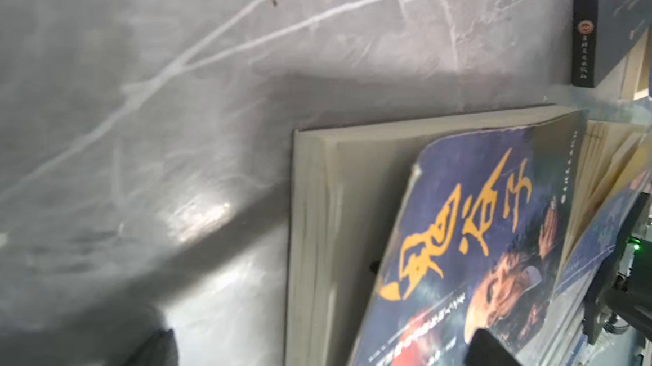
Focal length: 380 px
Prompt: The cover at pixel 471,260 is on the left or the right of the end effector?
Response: right

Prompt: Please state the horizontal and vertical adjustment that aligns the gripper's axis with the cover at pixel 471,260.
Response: right 6.1 centimetres, then down 2.3 centimetres

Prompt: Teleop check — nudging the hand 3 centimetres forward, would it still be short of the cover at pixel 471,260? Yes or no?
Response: yes

